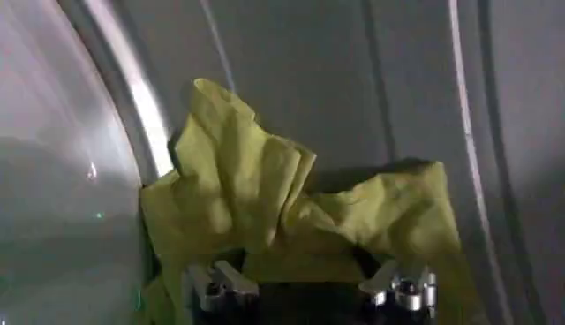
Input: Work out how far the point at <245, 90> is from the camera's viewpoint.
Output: 0.178 meters
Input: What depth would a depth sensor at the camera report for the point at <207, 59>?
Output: 0.172 meters
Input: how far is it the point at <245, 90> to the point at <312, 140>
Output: 0.051 meters
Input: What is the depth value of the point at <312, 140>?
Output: 0.184 meters
